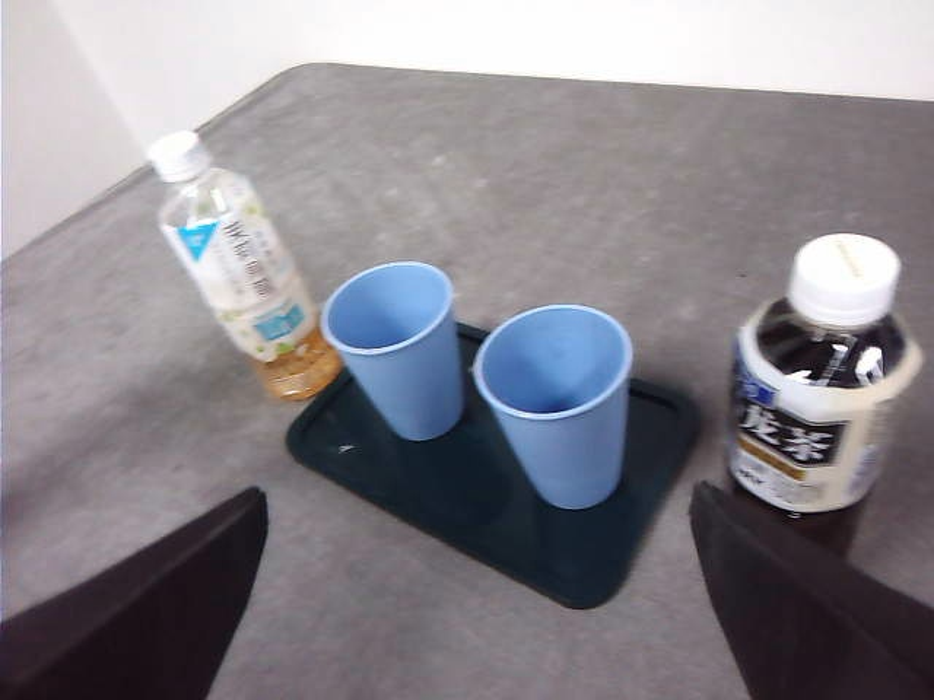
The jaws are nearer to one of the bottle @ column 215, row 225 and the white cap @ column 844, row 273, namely the white cap.
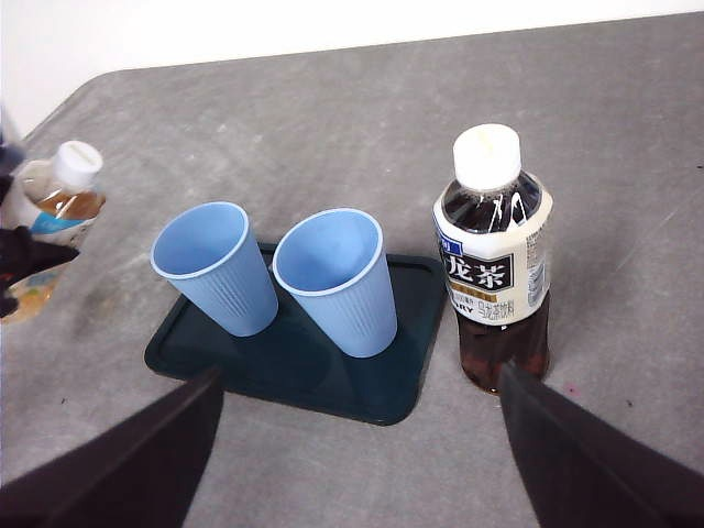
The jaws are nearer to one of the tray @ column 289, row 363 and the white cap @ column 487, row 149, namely the white cap.
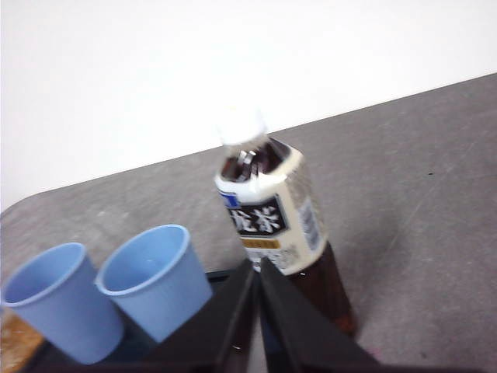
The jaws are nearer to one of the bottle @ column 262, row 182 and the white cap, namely the bottle.
